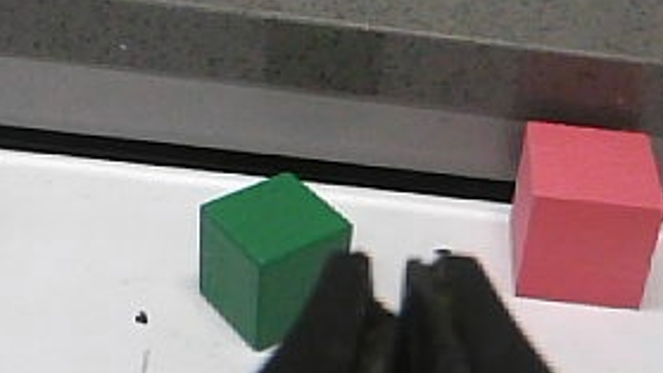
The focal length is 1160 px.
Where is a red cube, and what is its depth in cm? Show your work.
Location: (590, 207)
Opposite edges: (577, 300), (598, 130)
Apparent size = sqrt((598 - 577)^2 + (300 - 130)^2) = 171 px
True size ≈ 8.0 cm
Distance = focal length * true size / apparent size = 1160 * 8.0 / 171 = 54.3 cm
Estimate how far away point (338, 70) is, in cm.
56.8
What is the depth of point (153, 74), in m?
0.58
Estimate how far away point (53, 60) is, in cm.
57.6
